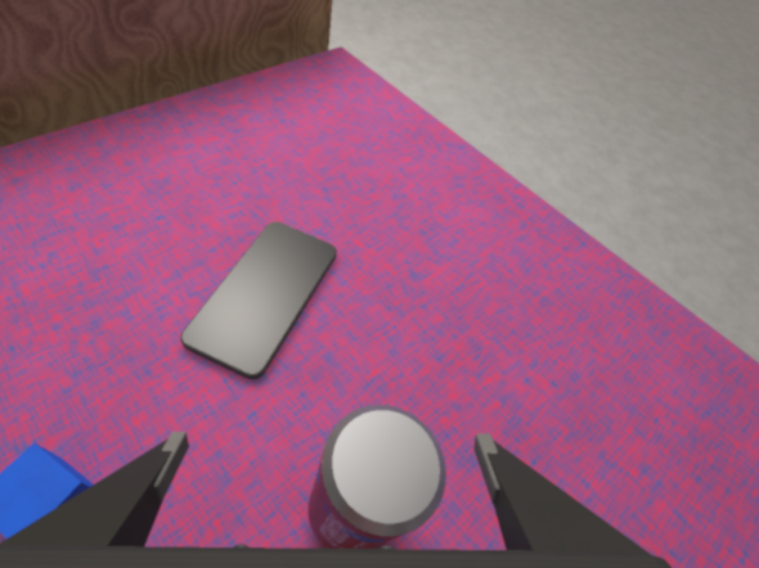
(1) How far forward, along the gripper's axis, is the phone from the tips of the jaws (m)? No need to be exact.
Solution: 0.20
(2) the 3d offset from hand to the cube in hand frame
In m, please. No need to be exact. Count right and down and forward as positive.
Solution: -0.17, 0.08, 0.04
(3) Is the point at [607, 396] beyond where the jaws end up after a 0.4 m advance along their pointing direction? (Y/N)
Solution: N
